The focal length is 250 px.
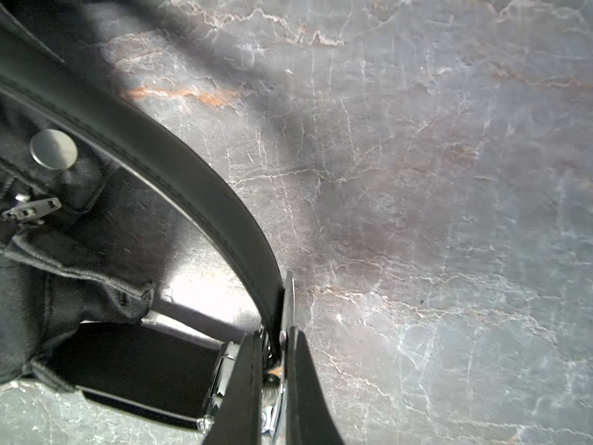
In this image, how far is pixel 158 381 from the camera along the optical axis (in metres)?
0.128

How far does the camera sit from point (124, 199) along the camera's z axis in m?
0.140

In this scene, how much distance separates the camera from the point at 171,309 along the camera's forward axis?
148 millimetres

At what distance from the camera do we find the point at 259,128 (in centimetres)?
13.9

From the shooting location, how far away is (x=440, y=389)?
15.9 centimetres

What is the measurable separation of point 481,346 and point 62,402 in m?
0.268

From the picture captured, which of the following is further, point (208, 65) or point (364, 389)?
point (364, 389)

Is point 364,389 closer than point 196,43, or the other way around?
point 196,43

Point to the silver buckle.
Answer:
(223,370)

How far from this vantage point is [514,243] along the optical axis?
15.2cm

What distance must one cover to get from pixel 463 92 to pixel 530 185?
0.194 feet

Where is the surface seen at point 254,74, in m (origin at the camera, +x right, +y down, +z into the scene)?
(-0.025, -0.077, 0.136)

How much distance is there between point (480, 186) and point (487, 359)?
92 mm

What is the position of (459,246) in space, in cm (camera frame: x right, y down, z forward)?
(8.9, 1.2, 15.1)

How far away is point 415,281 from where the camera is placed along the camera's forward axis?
152 millimetres

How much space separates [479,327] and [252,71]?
7.34 inches

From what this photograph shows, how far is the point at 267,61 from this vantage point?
136 millimetres
